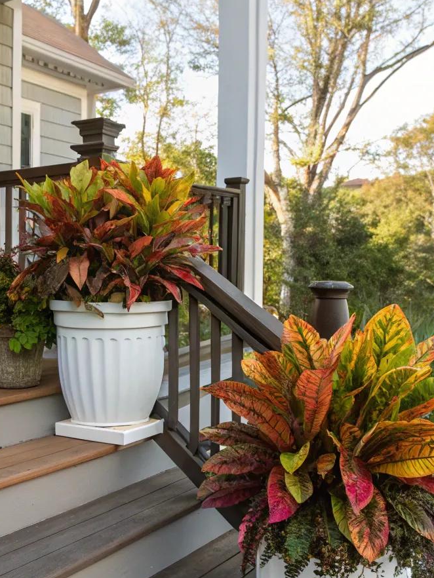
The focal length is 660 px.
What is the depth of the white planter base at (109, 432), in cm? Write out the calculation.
Opposite edges: (54, 433), (163, 432)
Actual size ≈ 38.7 cm
Apparent size = sqrt((163 - 54)^2 + (433 - 432)^2) = 109 px
Distance from the camera = focal length * actual size / apparent size = 660 * 38.7 / 109 = 234.3 cm
